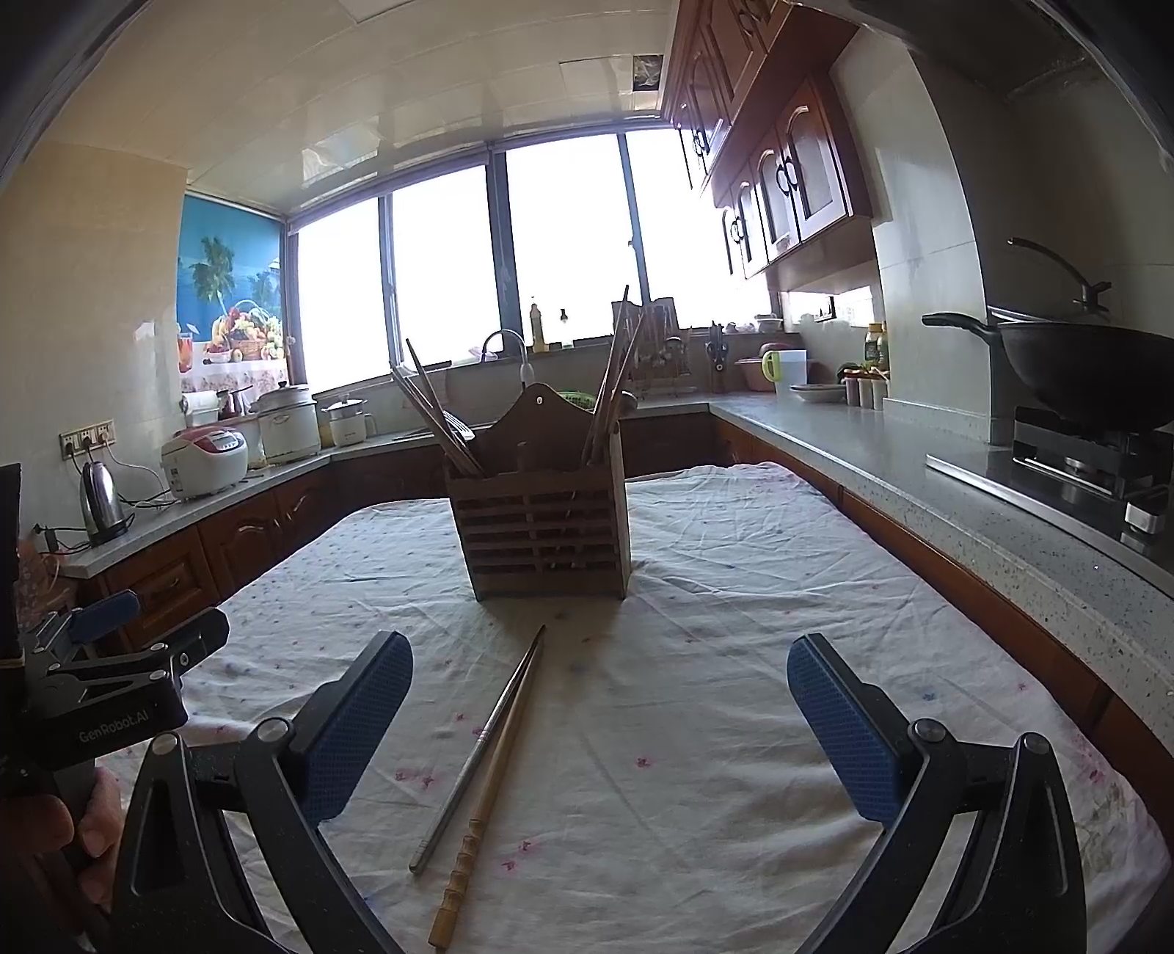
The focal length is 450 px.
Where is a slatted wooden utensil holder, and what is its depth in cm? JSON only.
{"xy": [544, 528], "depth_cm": 37.9}
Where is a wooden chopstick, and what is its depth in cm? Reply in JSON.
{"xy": [523, 690], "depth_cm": 27.2}
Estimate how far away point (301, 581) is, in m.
0.485
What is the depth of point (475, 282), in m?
2.051
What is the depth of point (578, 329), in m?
2.068
